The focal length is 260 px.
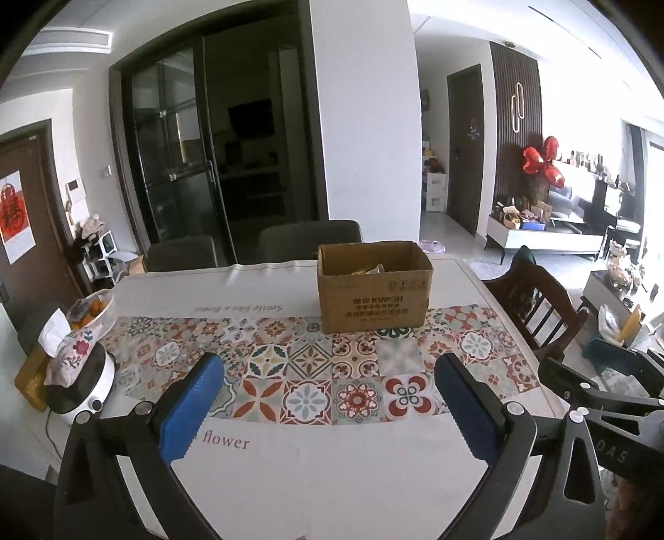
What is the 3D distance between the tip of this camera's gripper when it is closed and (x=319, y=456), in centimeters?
30.7

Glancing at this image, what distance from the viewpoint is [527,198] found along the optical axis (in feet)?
6.582

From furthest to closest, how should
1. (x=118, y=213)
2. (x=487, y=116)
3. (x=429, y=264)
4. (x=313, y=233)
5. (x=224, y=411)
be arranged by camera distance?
(x=487, y=116)
(x=118, y=213)
(x=313, y=233)
(x=429, y=264)
(x=224, y=411)

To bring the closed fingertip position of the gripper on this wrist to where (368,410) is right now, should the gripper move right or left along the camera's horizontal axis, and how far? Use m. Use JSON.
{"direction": "right", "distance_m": 0.067}

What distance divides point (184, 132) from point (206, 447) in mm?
1825

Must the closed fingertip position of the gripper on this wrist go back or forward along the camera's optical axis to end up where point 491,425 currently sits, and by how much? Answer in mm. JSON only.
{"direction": "back", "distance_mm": 70}

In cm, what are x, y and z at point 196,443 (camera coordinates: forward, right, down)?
(33.8, -23.2, 28.3)

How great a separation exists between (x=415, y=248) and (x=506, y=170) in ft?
7.778

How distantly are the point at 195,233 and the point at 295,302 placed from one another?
1485mm

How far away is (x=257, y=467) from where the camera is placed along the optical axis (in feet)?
1.023

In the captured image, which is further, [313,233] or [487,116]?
[487,116]

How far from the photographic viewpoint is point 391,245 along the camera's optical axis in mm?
603

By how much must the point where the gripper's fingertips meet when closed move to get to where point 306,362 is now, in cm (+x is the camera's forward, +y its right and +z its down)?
(36.8, -4.5, 12.7)

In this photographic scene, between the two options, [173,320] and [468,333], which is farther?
[173,320]

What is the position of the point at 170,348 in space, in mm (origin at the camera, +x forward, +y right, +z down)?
(543, -403, 168)

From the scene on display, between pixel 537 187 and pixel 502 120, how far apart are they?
2.602ft

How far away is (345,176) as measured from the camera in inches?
56.01

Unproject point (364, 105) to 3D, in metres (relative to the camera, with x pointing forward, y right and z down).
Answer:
(1.184, 0.200, -1.004)

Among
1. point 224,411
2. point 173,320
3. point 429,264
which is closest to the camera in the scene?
point 224,411

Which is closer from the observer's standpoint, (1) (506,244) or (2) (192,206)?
(2) (192,206)

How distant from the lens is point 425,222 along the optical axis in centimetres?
321.2

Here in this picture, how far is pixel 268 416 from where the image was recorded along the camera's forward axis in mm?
395

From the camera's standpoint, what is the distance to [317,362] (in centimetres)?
49.6

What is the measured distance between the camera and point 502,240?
6.690 ft

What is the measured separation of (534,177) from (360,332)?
2713mm

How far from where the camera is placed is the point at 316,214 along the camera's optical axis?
1610 millimetres

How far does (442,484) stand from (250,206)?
1.880 metres
